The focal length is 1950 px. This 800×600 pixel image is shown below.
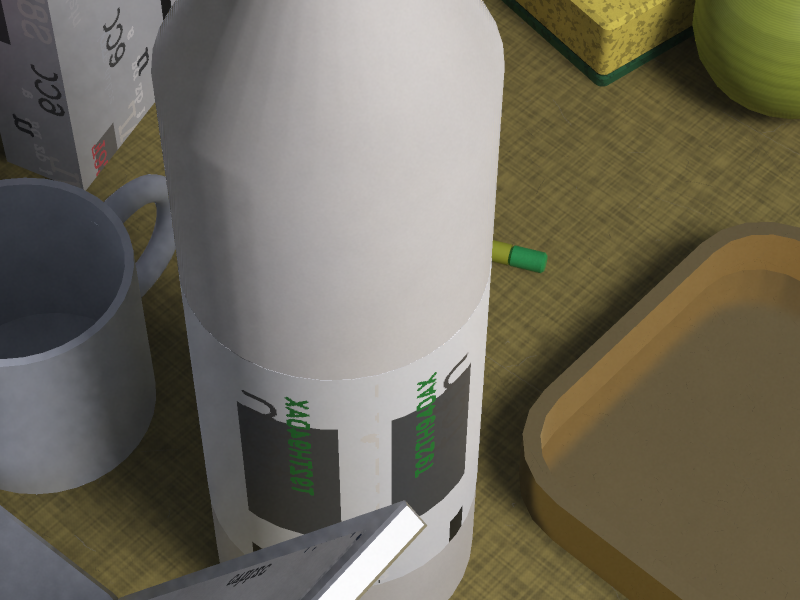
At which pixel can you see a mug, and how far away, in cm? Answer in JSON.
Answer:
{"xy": [53, 301], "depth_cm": 71.7}

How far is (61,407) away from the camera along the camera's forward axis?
2.109ft

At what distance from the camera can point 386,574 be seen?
2.004ft

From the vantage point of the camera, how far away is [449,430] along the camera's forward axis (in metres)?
0.57

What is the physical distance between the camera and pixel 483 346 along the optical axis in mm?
565

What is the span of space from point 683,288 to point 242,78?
29.9 centimetres

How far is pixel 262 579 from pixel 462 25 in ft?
0.48

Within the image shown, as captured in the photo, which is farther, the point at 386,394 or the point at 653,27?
the point at 653,27

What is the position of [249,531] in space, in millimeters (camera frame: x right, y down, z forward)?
(-47, 72, 604)

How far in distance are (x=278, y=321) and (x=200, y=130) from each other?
6.2 cm

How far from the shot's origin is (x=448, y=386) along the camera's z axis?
21.56 inches

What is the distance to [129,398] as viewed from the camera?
669 mm

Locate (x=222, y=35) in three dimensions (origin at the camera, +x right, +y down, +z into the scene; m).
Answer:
(-0.041, -0.062, 0.454)

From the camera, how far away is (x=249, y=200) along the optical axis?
468mm

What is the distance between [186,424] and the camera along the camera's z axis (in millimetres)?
698

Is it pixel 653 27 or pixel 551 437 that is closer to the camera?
pixel 551 437

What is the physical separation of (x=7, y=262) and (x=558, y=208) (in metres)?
0.21

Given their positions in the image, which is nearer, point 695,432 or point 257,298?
point 257,298
